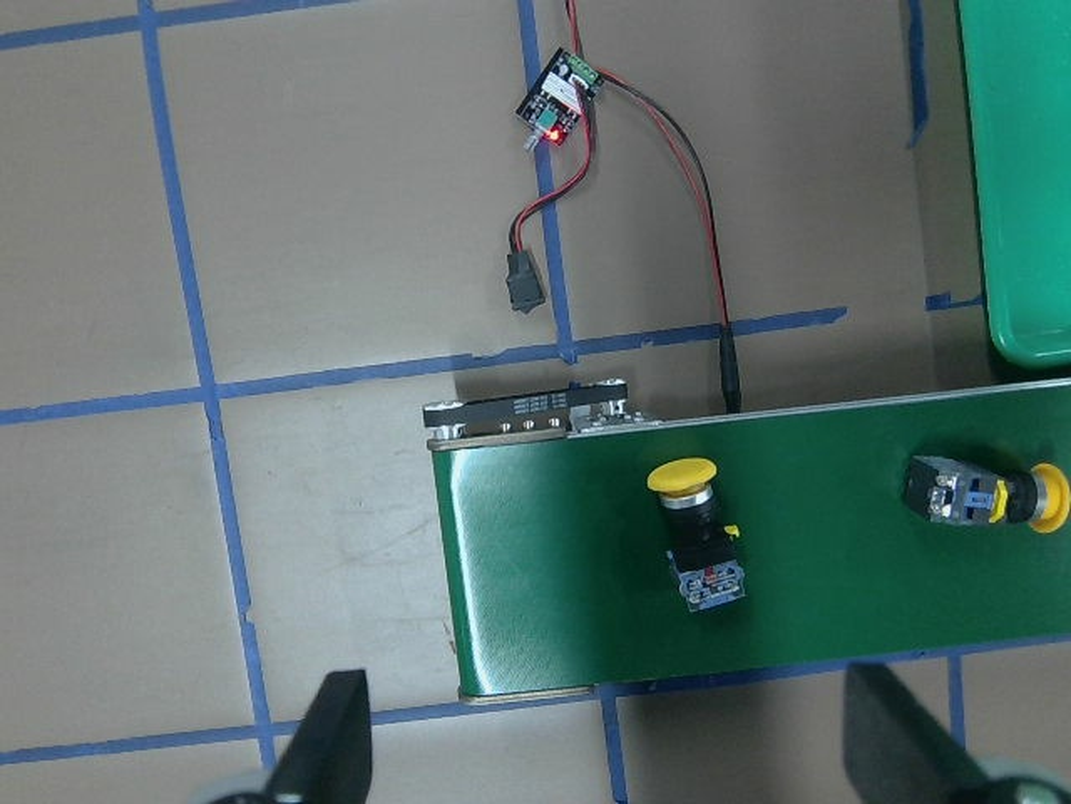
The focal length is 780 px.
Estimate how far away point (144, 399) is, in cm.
51.6
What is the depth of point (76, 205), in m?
0.502
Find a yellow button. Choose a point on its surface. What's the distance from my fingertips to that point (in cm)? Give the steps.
Where the fingertips would meet: at (600, 683), depth ≈ 16.0 cm
Yellow button: at (678, 478), depth ≈ 44.2 cm
Forward = object depth − fingertip depth = 44.2 − 16.0 = 28.2 cm
Right of the fingertips ≈ 6.6 cm
Down from the fingertips ≈ -1.6 cm
Straight-line distance = √(forward² + right² + down²) = √(28.2² + 6.6² + (-1.6)²) = 29.0 cm
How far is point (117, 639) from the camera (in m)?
0.534
